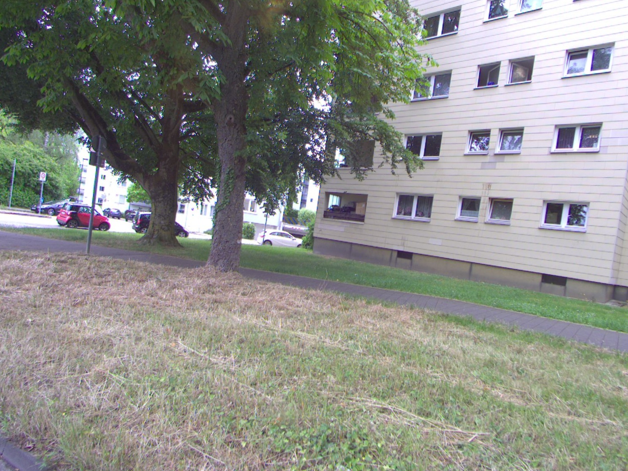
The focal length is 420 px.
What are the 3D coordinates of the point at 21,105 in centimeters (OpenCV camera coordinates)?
(-992, -425, 1434)

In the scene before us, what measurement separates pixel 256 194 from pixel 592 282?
518 inches

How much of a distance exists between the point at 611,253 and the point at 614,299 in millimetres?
2114

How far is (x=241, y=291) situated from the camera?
22.1 ft

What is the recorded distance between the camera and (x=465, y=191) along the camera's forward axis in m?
17.0

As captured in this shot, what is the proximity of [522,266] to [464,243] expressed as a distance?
7.73ft

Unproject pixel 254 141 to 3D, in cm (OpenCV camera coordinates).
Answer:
(-107, -162, 750)

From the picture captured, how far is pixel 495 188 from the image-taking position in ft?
53.3

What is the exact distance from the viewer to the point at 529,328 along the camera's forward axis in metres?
7.05

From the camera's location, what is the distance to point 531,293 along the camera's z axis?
13680 millimetres

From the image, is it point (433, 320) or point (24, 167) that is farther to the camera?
point (24, 167)

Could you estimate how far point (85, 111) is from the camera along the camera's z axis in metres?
13.7

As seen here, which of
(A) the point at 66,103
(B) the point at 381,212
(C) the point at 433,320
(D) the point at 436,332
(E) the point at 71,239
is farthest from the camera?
(B) the point at 381,212

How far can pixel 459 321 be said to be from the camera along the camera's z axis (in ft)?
22.5

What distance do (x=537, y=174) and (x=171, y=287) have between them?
13910mm

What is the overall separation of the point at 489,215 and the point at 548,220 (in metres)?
2.08

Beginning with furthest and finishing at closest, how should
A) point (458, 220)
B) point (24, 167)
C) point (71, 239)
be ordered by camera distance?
1. point (24, 167)
2. point (458, 220)
3. point (71, 239)

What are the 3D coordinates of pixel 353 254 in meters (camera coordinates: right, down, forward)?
(1.98, 0.93, 20.74)

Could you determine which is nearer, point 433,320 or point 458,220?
point 433,320

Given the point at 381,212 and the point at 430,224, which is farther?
the point at 381,212

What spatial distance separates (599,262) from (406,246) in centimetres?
734

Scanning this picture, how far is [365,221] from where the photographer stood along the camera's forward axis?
20.4 metres

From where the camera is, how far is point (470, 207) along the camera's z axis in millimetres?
18857
